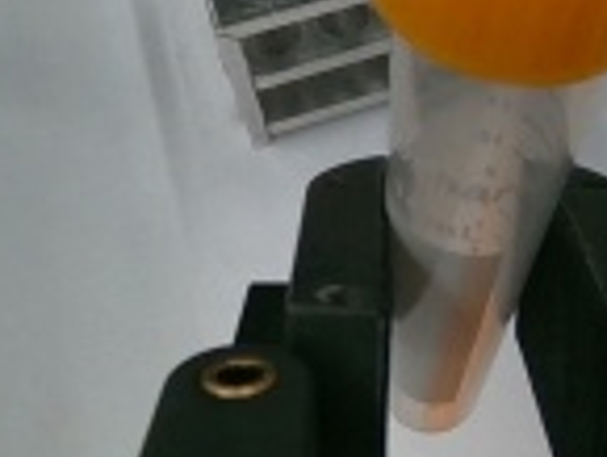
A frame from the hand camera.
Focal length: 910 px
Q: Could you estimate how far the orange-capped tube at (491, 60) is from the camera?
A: about 0.045 m
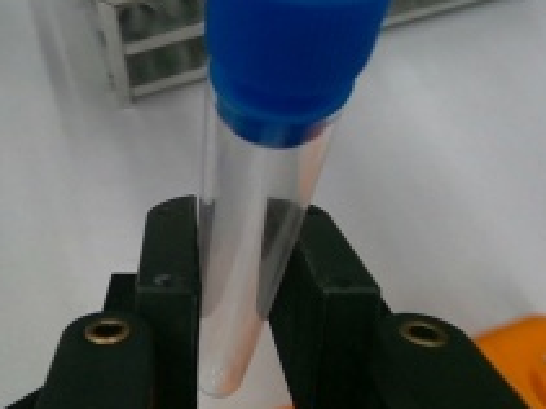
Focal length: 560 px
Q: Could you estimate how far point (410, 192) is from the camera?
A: about 0.272 m
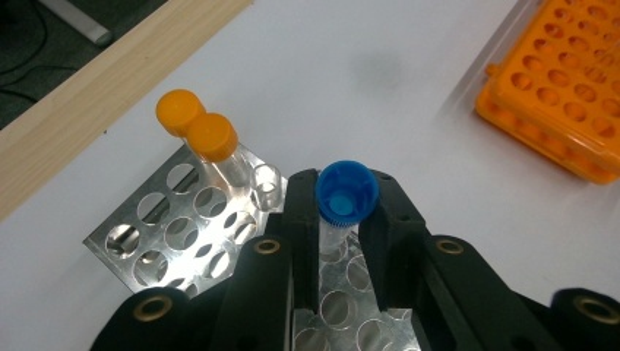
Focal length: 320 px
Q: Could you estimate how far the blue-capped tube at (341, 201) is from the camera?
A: about 0.098 m
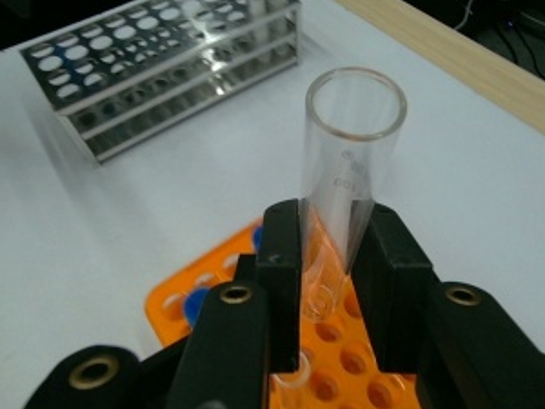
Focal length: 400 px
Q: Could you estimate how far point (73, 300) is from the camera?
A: about 0.304 m
